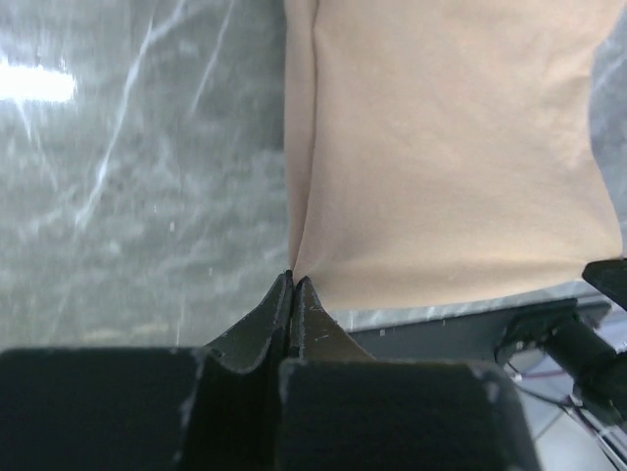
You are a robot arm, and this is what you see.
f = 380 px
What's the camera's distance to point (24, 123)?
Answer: 17.2 cm
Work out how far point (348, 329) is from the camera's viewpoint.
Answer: 35.4 cm
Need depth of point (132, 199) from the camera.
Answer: 21.1 cm
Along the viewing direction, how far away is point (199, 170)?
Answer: 21.5 cm
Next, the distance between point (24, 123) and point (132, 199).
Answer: 5.9 cm
